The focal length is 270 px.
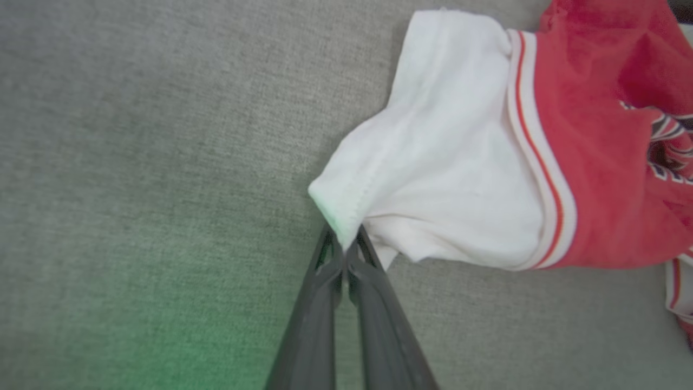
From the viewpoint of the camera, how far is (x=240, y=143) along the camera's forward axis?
0.091 m

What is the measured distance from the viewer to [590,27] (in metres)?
0.138

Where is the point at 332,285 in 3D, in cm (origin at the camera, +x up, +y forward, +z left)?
(-2.2, 7.3, 0.4)

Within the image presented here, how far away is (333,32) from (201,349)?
12.6cm

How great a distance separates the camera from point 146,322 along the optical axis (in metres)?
0.080

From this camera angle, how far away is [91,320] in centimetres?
7.5

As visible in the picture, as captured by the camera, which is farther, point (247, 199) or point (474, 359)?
point (474, 359)

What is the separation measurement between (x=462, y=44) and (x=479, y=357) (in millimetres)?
141

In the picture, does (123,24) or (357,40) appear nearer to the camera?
(123,24)

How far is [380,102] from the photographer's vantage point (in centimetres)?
11.0

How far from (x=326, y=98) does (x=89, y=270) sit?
9.6 centimetres

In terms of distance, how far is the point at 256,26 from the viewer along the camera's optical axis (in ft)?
0.316

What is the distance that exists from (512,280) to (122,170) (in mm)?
161

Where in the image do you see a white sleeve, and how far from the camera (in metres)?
[455, 168], 0.107 metres

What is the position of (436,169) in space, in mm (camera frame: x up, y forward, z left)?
(15, 104, -35)

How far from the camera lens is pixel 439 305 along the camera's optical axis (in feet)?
0.366

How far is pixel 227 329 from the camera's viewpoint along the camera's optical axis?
8.7 centimetres
